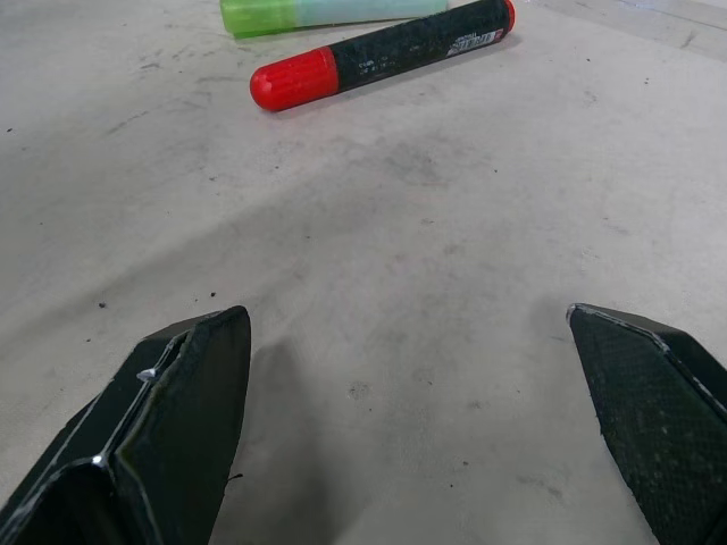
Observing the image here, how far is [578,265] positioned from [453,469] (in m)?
0.066

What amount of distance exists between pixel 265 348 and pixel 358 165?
7.1 centimetres

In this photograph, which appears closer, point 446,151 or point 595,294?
point 595,294

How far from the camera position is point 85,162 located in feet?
0.509

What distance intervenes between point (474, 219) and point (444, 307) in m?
0.033

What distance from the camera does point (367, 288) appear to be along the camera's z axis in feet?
0.384

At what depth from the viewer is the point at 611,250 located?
0.405 feet

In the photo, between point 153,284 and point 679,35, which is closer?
point 153,284

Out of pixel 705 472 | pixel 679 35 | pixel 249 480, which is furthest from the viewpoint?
pixel 679 35

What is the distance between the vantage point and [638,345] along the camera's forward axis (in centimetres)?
7.5

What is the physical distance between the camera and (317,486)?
0.087 meters

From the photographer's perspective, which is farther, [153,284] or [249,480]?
[153,284]

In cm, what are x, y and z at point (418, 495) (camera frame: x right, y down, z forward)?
(1.2, 4.3, 8.6)

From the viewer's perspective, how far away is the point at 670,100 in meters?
0.166

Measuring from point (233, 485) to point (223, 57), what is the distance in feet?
0.610

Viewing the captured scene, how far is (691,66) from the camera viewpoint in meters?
0.182

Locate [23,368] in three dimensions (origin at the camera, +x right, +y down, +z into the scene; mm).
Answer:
(-78, 22, 103)

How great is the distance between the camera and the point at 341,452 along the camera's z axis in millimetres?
91

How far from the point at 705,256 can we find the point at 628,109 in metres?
0.073

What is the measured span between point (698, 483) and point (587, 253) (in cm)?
6.8

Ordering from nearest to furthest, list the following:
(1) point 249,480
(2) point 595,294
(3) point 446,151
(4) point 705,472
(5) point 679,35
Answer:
(4) point 705,472
(1) point 249,480
(2) point 595,294
(3) point 446,151
(5) point 679,35

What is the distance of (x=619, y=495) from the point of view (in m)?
0.084

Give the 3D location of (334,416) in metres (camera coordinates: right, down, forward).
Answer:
(-0.005, 0.030, 0.096)
